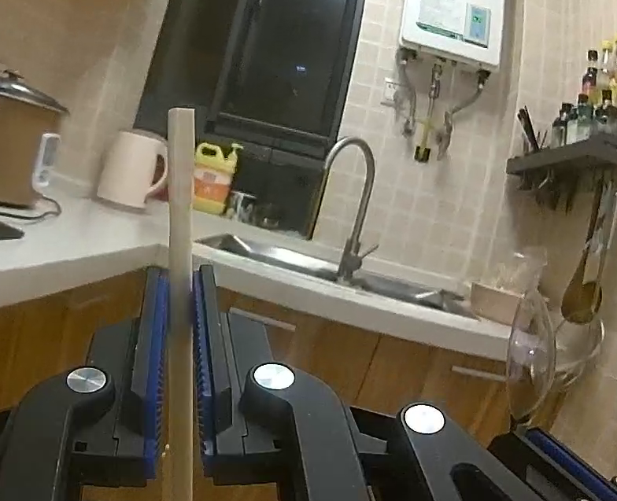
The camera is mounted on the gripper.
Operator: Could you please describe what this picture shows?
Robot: A black gripper with blue pads holds an upright pale stick in a tiled kitchen, with a counter, a sink and wooden cabinets behind it.
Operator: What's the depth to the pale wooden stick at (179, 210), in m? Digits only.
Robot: 0.14
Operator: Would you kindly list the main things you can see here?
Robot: Gripper, pale stick, sink, faucet, pitcher, yellow jug, clear glass, bottles on a shelf, cabinets, window, wall-mounted white unit.
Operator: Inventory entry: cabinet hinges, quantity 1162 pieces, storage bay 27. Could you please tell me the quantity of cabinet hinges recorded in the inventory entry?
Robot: The entry records 1162 pieces.
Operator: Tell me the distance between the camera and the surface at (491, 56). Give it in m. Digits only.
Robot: 1.37
